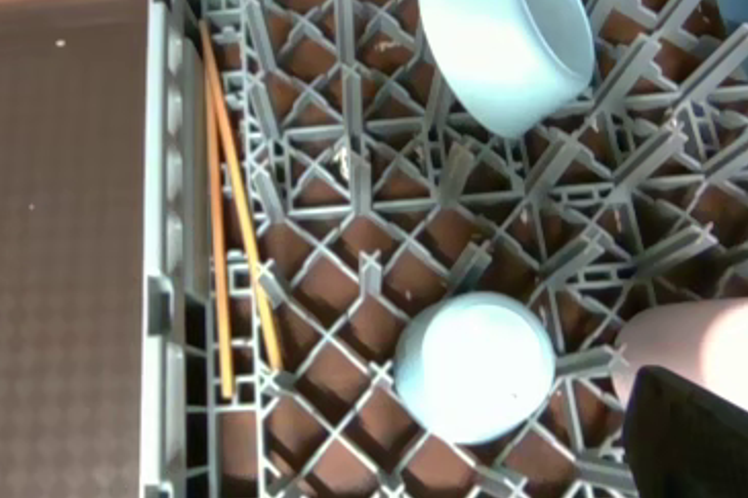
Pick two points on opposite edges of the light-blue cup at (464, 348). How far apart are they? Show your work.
Physical size ≈ 5.9 cm
Opposite edges: (442, 304), (505, 430)
Apparent size = √((505 - 442)² + (430 - 304)²) = 141 px
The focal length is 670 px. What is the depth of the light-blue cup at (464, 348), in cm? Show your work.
Depth = focal length × physical size / apparent size = 670 × 5.9 / 141 = 28.0 cm
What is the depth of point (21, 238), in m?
0.45
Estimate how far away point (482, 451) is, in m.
0.36
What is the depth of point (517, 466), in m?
0.36
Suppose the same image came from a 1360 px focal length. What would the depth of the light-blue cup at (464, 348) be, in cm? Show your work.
Depth = focal length × physical size / apparent size = 1360 × 5.9 / 141 = 56.9 cm
